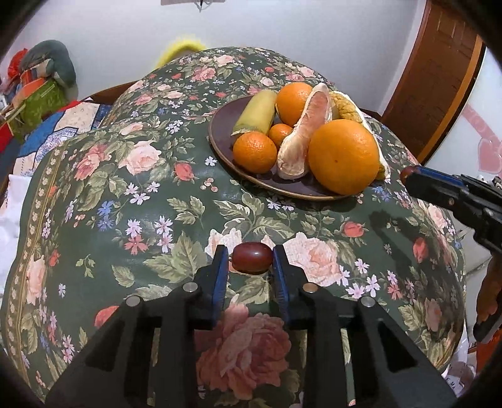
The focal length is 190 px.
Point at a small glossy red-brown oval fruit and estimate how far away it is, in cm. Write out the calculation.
Pixel: (253, 258)
Edge pixels: (252, 241), (252, 274)
Size in the image = 274 − 241 = 33 px
True size ≈ 2.1 cm
Distance = focal length × true size ÷ size in the image = 190 × 2.1 ÷ 33 = 12.1 cm
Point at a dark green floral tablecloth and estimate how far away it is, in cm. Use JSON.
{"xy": [132, 201], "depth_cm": 13.3}
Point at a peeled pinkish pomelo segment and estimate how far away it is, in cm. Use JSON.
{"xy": [309, 126], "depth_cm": 16.0}
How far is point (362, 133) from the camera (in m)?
0.126
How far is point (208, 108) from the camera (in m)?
0.332
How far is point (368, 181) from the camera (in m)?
0.136
